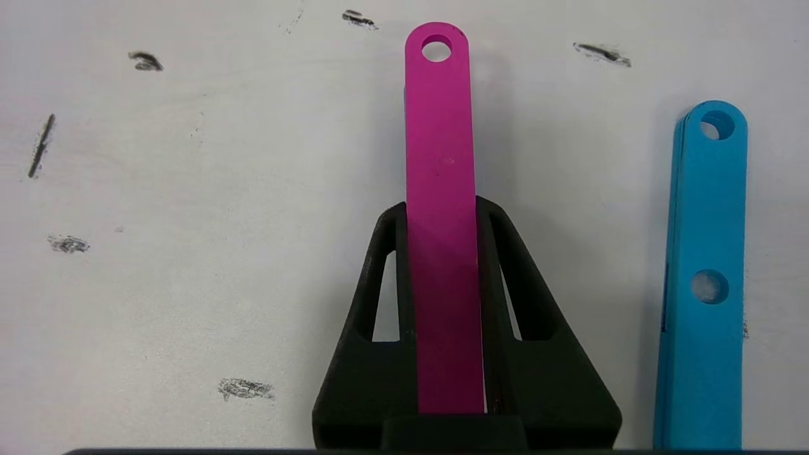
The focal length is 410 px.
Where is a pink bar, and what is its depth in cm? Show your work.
Position in the image: (440, 208)
Opposite edges: (407, 219), (475, 216)
Size in pixels = √((475 − 407)² + (219 − 216)²) = 68 px
Real size ≈ 2.0 cm
Distance from the camera = focal length × real size / size in pixels = 410 × 2.0 / 68 = 12.1 cm
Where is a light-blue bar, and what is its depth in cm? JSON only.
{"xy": [704, 277], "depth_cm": 12.1}
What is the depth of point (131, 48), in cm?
16.3
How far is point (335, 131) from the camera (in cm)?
14.7
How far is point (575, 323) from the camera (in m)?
0.125
